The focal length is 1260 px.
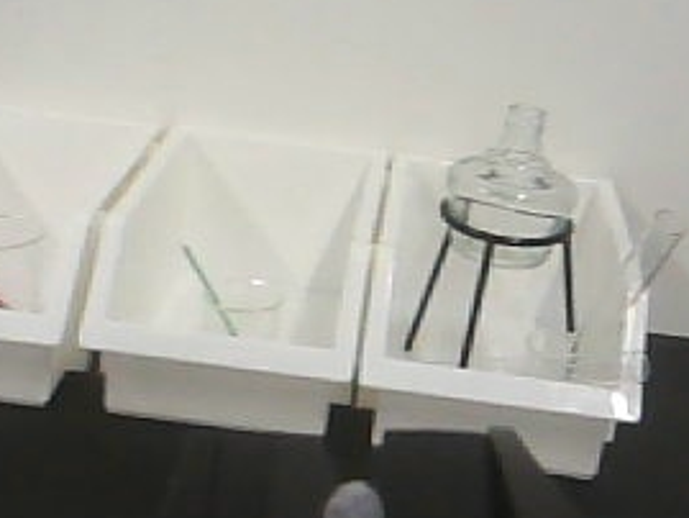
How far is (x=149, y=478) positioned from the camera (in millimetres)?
678

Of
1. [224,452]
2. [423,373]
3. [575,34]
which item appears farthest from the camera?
[575,34]

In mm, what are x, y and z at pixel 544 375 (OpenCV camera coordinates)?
(123, 72, 781)

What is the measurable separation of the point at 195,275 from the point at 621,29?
33.2 cm

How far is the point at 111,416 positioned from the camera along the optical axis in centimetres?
73.0

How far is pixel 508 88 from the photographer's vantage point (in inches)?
33.54

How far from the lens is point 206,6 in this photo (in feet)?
2.770

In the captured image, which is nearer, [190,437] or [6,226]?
[190,437]

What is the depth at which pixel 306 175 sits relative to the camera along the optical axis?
0.878 metres

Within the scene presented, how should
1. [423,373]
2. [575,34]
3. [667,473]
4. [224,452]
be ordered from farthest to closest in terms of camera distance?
[575,34] → [667,473] → [423,373] → [224,452]

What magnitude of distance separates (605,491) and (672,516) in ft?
0.123

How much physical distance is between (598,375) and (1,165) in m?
0.438

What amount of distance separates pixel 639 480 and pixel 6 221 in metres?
0.452

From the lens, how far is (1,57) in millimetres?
869

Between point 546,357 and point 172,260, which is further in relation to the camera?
point 172,260

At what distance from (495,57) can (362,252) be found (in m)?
0.208

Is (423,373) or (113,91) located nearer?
(423,373)

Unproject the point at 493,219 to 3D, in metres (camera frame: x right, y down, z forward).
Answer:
(0.084, -0.023, 0.716)

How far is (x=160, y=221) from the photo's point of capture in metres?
0.800

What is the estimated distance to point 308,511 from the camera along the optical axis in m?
0.103

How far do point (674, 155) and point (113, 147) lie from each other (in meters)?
0.386

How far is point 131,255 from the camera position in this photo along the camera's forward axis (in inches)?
29.21

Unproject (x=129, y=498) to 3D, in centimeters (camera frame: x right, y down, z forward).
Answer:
(-11.1, 12.3, 66.0)
